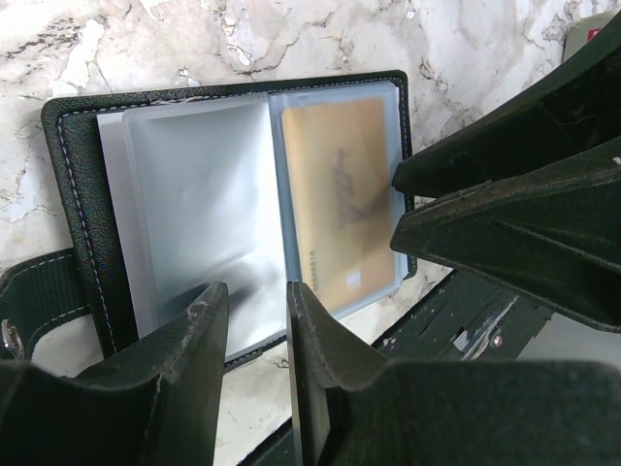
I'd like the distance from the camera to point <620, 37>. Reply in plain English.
5.9 in, roughly.
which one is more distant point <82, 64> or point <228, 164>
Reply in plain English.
My answer is point <228, 164>.
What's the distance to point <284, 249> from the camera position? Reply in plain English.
Close to 6.4 in.
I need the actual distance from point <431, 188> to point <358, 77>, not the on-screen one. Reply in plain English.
~2.3 in
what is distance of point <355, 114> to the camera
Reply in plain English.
Looks like 6.9 in.
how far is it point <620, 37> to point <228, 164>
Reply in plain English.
Around 5.5 in, point to point.
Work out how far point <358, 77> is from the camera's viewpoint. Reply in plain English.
Somewhere near 7.1 in.
